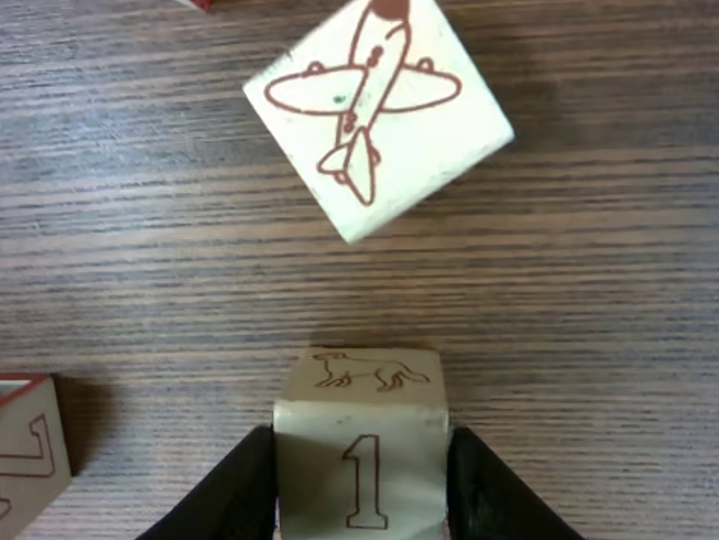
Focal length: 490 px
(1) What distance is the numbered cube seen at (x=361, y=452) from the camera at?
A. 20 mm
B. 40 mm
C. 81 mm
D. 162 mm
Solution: C
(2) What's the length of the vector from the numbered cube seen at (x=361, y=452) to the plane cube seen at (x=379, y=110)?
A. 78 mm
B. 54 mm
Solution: B
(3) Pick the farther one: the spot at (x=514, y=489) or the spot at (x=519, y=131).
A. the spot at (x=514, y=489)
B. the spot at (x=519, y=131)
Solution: B
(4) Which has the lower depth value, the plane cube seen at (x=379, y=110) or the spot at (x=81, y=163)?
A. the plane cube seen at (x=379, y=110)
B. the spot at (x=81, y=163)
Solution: A
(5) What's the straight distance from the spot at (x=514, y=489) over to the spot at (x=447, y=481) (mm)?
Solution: 21 mm
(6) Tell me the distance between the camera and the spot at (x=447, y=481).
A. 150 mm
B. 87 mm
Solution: B
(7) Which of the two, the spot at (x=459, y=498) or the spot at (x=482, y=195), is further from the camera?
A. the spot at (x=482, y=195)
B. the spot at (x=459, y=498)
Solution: A
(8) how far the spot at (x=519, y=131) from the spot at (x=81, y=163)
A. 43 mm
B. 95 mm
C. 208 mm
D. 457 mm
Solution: B
